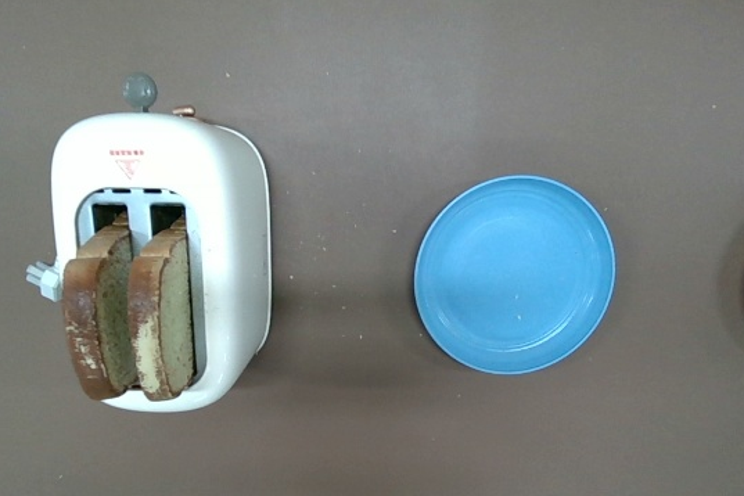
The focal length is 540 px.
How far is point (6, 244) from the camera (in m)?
0.544
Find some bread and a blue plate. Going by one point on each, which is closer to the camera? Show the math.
Bread: pixel (96, 276), depth ≈ 33.0 cm
Blue plate: pixel (514, 269), depth ≈ 54.7 cm
Comparison: 33.0 < 54.7
Answer: bread
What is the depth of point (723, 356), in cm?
57.6
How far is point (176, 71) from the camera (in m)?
0.502
